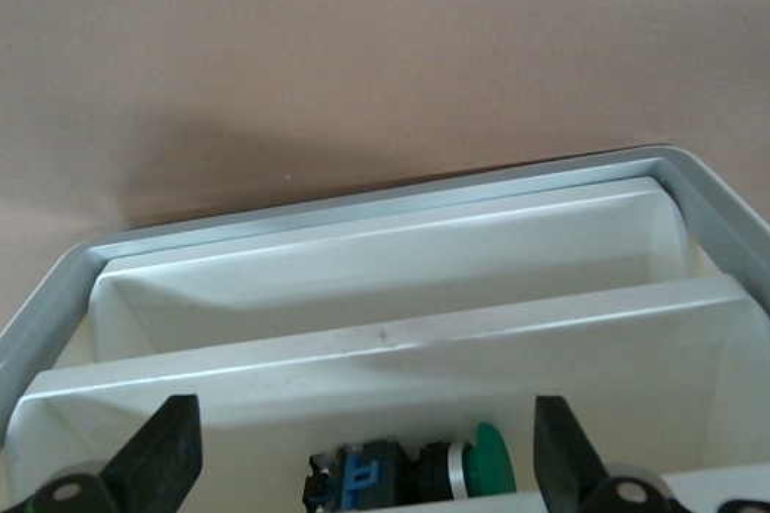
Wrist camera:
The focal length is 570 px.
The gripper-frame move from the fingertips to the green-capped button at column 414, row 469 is 1.4 centimetres to the right, 3.9 centimetres down and 4.8 centimetres forward.
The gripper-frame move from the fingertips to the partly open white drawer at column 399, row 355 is 0.9 centimetres to the right, 1.3 centimetres up and 2.7 centimetres forward.
